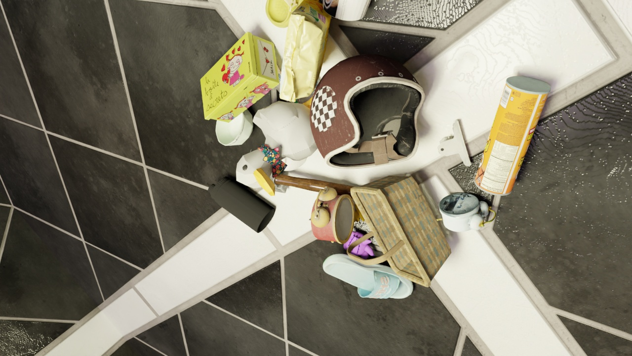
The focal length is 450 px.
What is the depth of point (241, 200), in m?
1.292
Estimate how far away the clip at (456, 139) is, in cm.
95.1
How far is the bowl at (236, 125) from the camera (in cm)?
119.8
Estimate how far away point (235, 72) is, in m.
1.054
